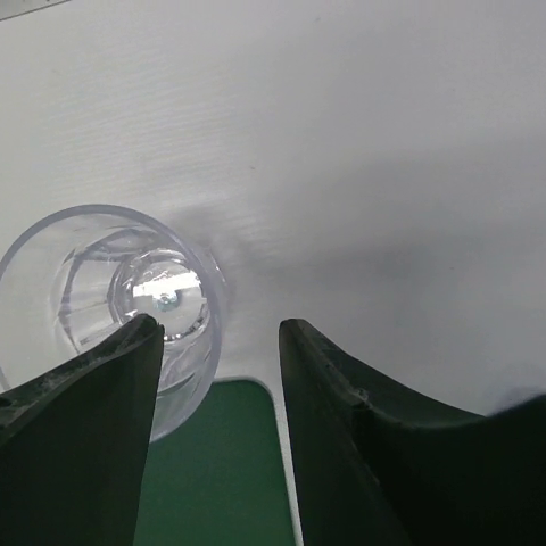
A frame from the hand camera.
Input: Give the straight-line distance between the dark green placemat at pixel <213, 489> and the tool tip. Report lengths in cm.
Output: Approx. 13.6 cm
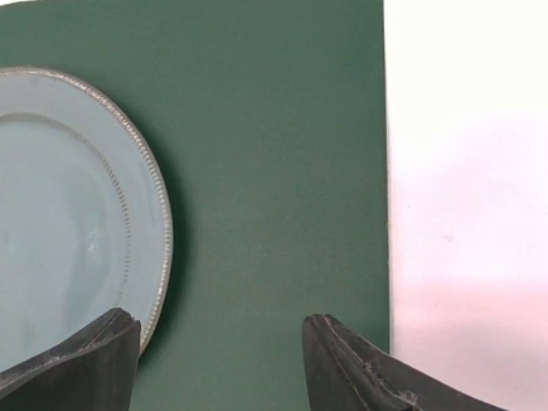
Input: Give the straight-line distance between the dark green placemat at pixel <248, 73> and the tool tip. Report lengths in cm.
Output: Approx. 18.9 cm
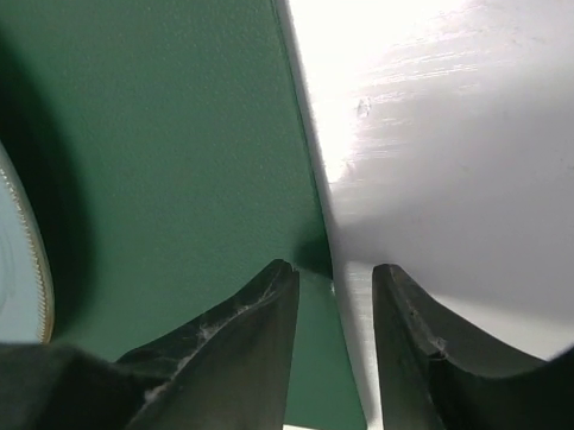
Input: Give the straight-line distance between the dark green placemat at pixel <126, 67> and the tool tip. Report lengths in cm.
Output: Approx. 9.2 cm
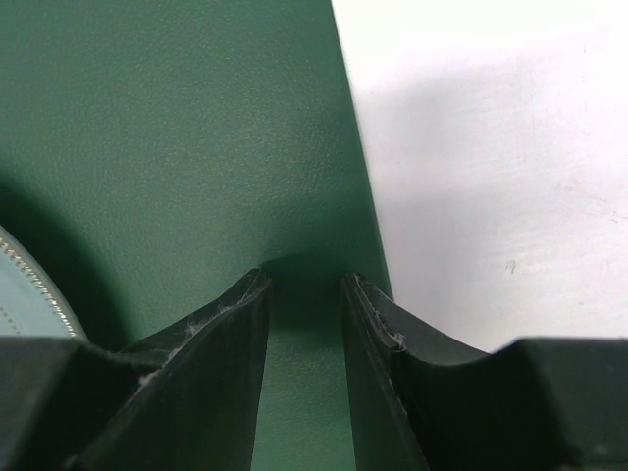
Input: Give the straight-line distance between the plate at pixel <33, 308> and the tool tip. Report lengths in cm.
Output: Approx. 11.0 cm
